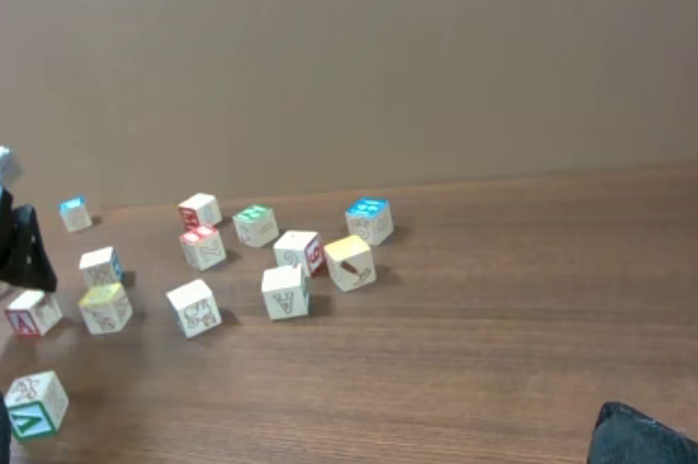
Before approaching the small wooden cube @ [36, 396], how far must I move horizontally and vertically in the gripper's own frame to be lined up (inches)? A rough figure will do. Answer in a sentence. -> The alignment correction needed for the small wooden cube @ [36, 396] in the tool frame is 7 in left and 8 in down.
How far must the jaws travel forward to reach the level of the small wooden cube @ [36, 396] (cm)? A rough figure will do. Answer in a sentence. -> The remaining forward travel before the fingers are even with the small wooden cube @ [36, 396] is 23 cm.
